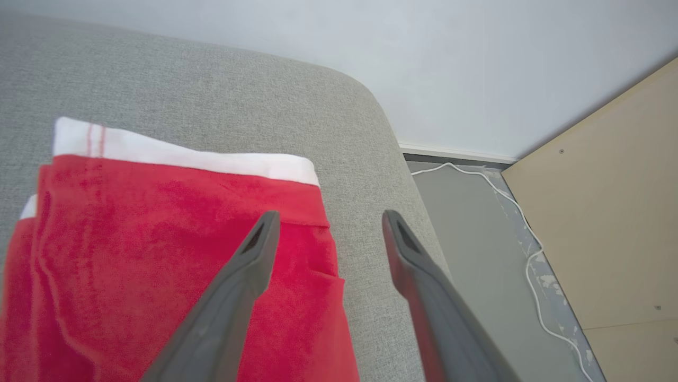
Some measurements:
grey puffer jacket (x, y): Not in frame.
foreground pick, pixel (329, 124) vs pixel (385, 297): Pixel (385, 297).
